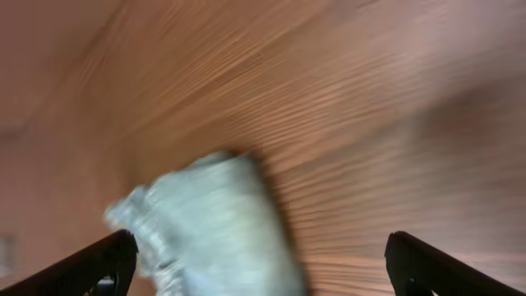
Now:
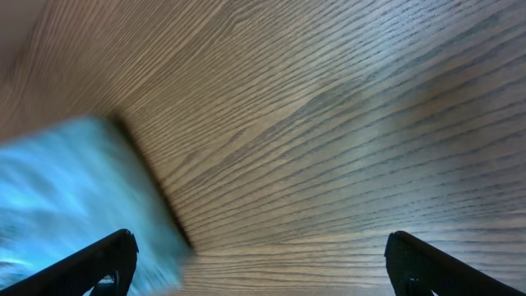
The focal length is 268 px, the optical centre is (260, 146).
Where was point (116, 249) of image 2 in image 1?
on the gripper
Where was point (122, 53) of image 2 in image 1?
[201, 39]
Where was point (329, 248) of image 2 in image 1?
hidden
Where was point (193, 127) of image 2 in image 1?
[274, 120]
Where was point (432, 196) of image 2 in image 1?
out of view
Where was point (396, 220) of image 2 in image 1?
out of view
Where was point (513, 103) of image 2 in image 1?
out of view
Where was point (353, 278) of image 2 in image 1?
out of view
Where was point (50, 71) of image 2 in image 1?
[118, 57]
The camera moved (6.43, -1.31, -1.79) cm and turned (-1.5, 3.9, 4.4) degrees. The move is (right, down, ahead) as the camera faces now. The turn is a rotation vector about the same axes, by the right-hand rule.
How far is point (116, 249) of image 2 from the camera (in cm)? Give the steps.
Match in image 1: it moves with the camera, so can't triangulate
Estimated depth ≈ 8.2 cm
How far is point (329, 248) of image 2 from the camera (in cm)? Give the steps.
Match in image 1: hidden, so can't triangulate
Estimated depth ≈ 24.5 cm
